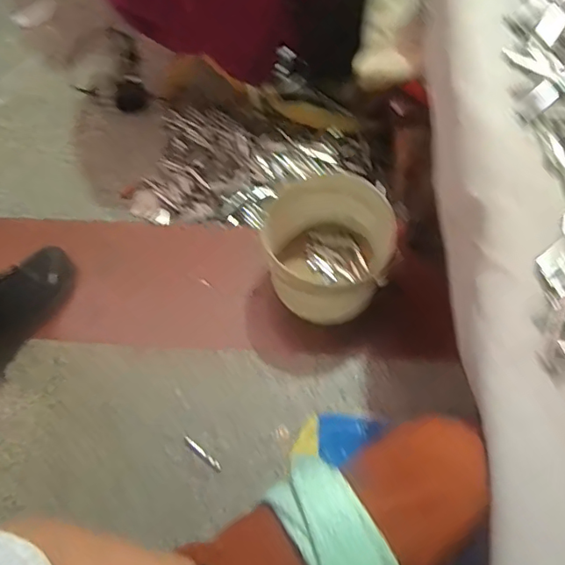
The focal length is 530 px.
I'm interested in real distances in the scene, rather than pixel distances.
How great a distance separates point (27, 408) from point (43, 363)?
83mm

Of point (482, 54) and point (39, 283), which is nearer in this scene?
point (482, 54)

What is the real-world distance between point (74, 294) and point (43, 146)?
602mm

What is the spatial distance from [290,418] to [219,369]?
15.4cm

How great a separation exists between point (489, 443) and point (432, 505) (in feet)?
0.238

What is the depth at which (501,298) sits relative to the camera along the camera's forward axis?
0.482 metres

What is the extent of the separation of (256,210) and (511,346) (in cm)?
82.3

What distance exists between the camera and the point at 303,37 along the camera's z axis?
114.8 cm

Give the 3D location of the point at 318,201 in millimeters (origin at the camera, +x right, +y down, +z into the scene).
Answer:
(65, -149, 968)

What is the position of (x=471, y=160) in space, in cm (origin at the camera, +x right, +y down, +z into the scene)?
(20.8, -13.4, 57.9)

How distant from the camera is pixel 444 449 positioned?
422 mm

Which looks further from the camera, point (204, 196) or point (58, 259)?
point (204, 196)

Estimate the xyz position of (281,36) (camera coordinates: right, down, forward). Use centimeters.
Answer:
(-0.3, -53.0, 113.4)

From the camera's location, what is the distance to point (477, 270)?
0.526 m

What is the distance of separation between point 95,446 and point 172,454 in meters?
0.136

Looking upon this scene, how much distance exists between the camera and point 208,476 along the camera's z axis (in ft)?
2.888

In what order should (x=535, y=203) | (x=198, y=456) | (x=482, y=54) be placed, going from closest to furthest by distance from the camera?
(x=535, y=203), (x=482, y=54), (x=198, y=456)

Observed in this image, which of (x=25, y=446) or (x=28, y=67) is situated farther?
(x=28, y=67)

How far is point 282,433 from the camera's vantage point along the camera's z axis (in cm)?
89.5

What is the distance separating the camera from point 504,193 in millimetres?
548

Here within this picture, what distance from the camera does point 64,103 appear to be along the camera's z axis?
146.5cm

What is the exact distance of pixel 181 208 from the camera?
1245 millimetres

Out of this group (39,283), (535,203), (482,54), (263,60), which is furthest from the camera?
(263,60)
